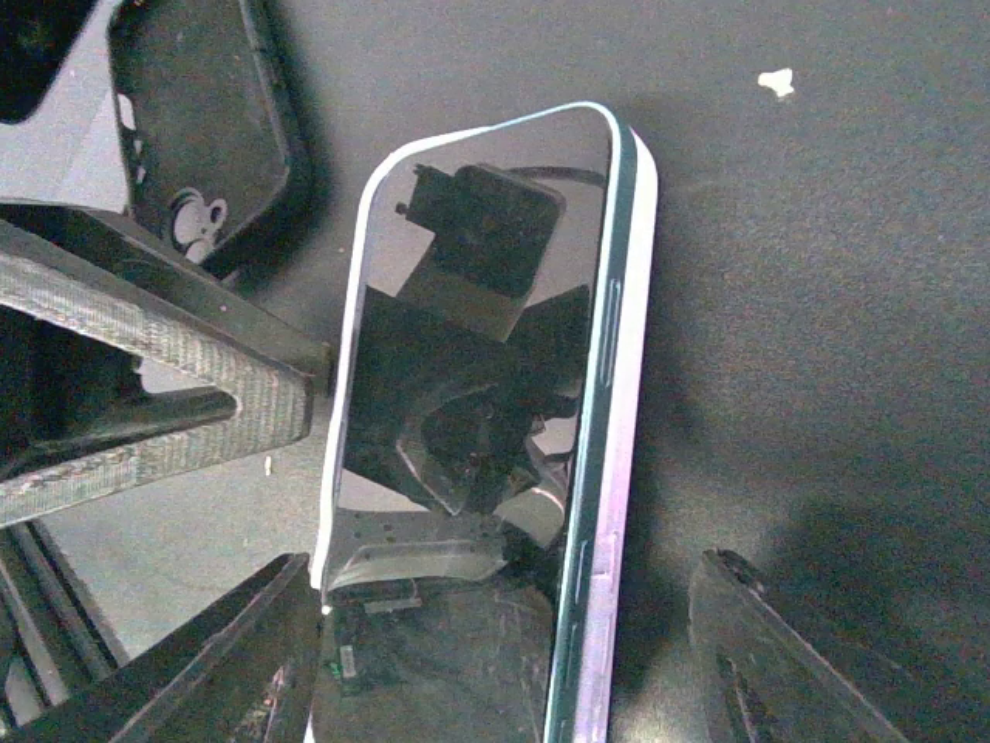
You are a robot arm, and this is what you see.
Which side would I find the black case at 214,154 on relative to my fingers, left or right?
Left.

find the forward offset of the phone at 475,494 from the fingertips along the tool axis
About 2.3 cm.

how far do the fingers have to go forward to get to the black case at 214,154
About 15.7 cm.

